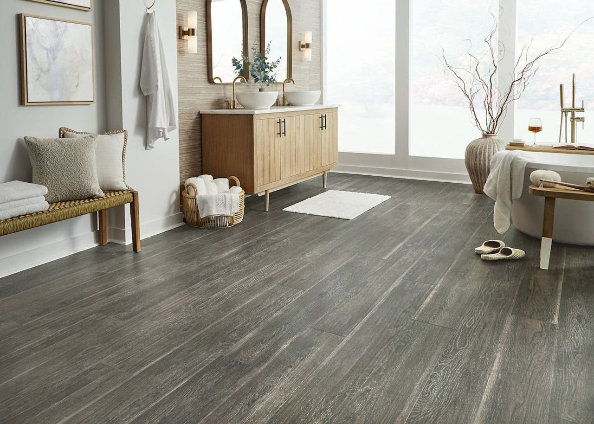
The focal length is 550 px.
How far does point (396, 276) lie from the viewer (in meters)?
3.25

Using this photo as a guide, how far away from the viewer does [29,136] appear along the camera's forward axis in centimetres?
332

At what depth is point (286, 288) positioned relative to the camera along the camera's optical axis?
10.0ft

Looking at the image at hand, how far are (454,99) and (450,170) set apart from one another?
808 mm

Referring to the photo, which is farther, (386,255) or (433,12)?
(433,12)

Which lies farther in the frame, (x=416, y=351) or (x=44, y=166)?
(x=44, y=166)

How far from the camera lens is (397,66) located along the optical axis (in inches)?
257

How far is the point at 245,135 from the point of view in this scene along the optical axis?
4.65 m

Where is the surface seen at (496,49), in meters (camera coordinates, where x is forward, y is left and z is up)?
(5.94, -2.15, 1.76)

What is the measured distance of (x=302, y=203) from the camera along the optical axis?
17.3 ft

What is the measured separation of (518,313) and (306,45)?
4.62 meters

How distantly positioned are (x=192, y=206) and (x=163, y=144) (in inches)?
20.9

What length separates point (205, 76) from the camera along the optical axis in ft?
16.0

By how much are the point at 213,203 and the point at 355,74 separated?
11.2 ft

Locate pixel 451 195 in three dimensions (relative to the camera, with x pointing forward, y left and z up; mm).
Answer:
(5594, -1573, 163)

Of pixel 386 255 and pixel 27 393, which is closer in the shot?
pixel 27 393

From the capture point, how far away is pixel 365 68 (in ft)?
22.4

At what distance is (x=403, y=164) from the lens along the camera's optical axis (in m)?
6.70

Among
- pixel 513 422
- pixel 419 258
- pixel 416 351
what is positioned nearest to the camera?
pixel 513 422

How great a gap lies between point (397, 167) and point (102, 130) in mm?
3854

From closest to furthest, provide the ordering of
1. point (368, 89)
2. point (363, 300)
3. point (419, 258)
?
point (363, 300), point (419, 258), point (368, 89)

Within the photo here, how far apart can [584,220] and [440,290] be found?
142 cm

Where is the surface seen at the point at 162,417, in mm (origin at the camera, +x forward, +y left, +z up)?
(1849, 453, -691)
